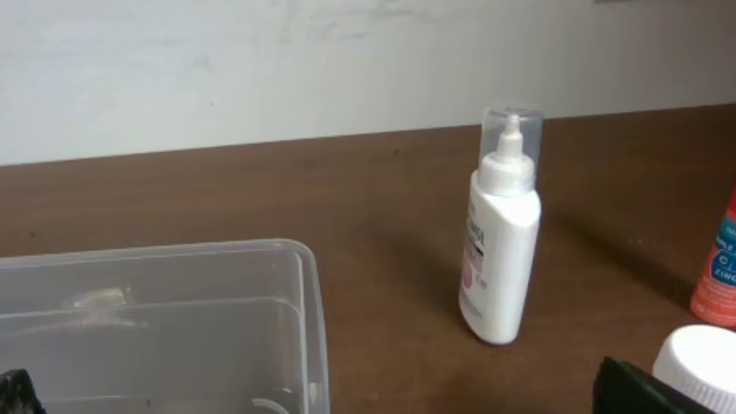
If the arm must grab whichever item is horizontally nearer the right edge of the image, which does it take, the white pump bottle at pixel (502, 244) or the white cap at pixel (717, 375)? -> The white cap
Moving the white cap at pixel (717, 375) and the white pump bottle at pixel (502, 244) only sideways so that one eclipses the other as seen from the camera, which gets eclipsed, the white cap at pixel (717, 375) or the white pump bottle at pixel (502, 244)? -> The white pump bottle
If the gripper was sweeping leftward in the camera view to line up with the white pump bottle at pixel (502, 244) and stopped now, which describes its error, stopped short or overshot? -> Overshot
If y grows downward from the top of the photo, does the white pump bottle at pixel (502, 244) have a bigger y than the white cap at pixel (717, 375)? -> No
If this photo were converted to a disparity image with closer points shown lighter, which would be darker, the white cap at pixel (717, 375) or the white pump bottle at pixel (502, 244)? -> The white pump bottle
